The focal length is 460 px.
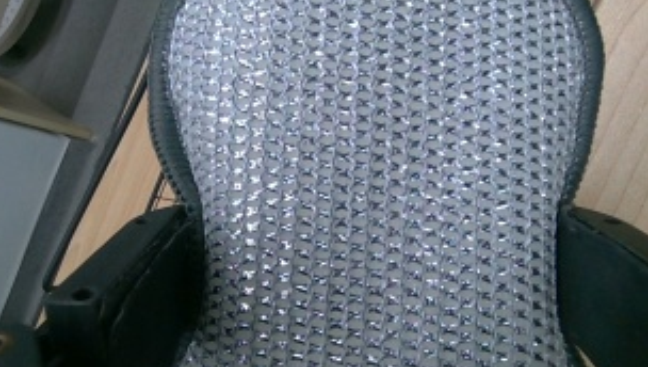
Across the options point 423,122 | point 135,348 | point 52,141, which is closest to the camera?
point 135,348

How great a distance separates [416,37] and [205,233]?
0.056 m

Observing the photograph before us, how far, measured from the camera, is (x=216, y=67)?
0.295ft

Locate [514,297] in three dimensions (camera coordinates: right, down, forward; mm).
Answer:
(35, 21, 85)

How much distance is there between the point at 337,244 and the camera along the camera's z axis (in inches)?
3.36

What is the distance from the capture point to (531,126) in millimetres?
89

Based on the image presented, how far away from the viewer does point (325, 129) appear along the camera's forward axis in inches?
3.46

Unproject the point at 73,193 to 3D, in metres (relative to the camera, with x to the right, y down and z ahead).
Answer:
(-0.753, 0.029, 1.379)

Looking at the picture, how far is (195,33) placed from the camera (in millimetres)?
91

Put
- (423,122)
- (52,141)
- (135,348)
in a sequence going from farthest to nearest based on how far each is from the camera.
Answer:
(52,141) → (423,122) → (135,348)

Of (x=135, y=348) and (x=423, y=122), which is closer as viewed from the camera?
(x=135, y=348)

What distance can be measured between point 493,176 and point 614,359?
0.036m

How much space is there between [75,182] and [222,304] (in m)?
1.472

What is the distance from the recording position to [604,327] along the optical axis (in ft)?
0.253

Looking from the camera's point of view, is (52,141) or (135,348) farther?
(52,141)

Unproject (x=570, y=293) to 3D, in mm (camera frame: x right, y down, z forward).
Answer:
(46, 20, 85)

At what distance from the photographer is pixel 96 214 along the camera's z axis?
0.425 m

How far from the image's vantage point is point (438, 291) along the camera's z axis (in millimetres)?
84

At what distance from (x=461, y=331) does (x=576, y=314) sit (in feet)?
0.070

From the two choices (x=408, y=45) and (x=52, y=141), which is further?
(x=52, y=141)

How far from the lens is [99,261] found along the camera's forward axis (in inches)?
2.81

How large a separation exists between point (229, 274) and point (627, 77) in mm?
239

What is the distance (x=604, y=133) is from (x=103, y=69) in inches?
56.86
